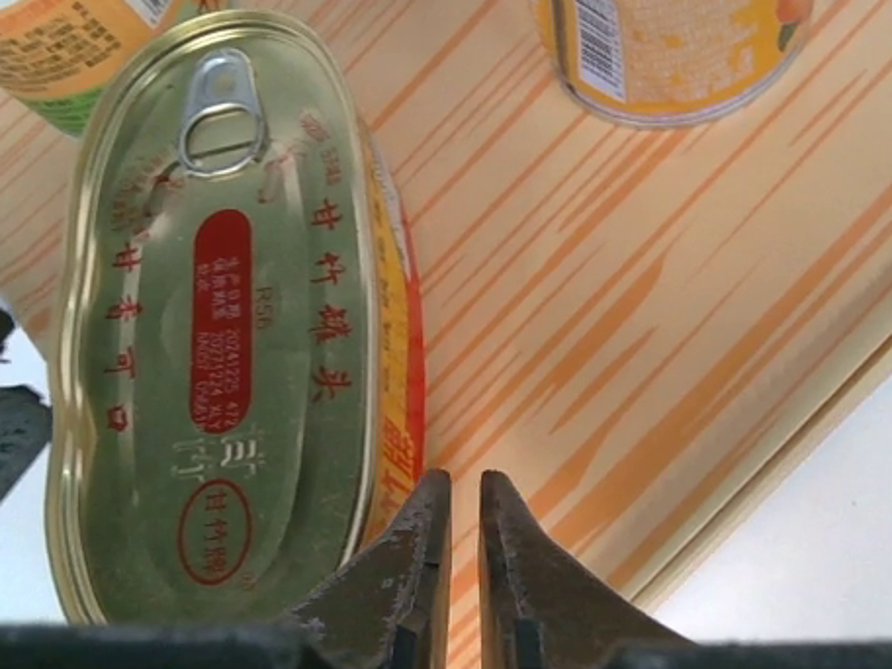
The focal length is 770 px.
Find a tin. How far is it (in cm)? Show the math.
Position in the image: (237, 362)
Endpoints: (57, 316), (419, 316)
Size in pixels = 419 - 57 = 362 px
Actual size ~ 7.8 cm
Depth = focal length * actual size / size in pixels = 770 * 7.8 / 362 = 16.6 cm
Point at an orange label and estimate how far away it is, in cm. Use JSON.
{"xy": [49, 6], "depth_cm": 18.5}
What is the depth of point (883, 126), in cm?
16.6
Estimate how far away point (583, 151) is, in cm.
18.9
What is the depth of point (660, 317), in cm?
17.1
